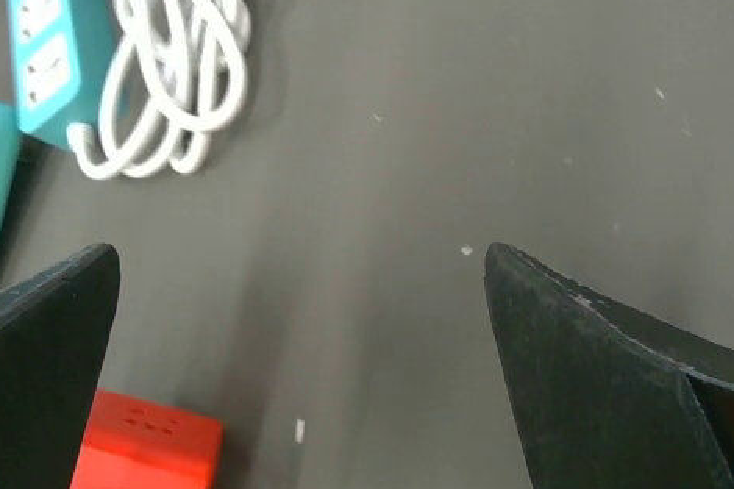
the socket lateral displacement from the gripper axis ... left by 5 centimetres
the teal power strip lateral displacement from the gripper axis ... left by 15 centimetres
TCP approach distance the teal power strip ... 19 centimetres
